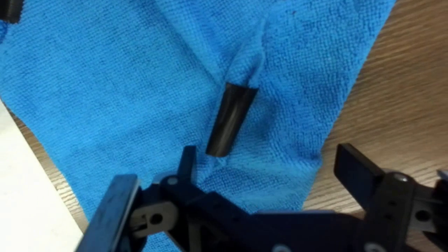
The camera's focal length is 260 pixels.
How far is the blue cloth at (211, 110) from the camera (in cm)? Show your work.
Actual size ~ 21.1 cm
Edge pixels: (10, 110), (340, 110)
Size in the image = 340 - 10 = 330 px
Distance from the camera = focal length * actual size / size in the image = 260 * 21.1 / 330 = 16.6 cm
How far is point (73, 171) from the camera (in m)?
0.181
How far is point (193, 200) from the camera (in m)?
0.095
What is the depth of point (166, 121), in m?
0.168
